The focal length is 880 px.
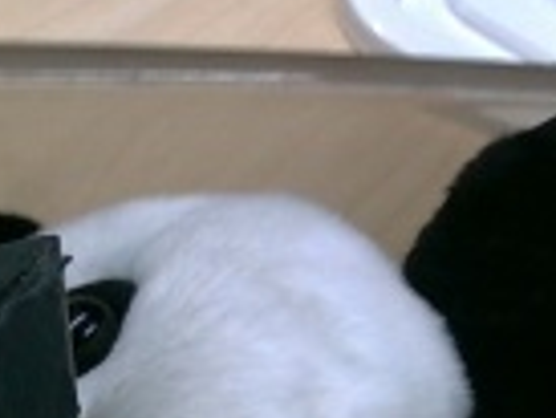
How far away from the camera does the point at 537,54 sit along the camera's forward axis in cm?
34.3

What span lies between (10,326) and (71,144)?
9.2cm

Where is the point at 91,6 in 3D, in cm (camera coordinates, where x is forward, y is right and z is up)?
(34.5, -7.0, 7.7)

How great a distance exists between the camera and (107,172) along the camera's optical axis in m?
0.175

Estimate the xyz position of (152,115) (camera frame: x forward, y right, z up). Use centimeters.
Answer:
(16.6, -2.3, 1.7)

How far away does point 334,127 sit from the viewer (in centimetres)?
17.0

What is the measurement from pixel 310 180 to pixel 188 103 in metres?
0.031

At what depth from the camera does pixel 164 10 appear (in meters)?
0.346

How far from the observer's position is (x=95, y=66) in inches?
6.29

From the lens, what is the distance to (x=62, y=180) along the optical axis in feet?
0.576

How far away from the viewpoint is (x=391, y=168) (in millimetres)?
179

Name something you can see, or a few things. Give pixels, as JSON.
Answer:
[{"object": "clear plastic box", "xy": [95, 91]}]

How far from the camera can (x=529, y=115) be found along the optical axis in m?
0.168
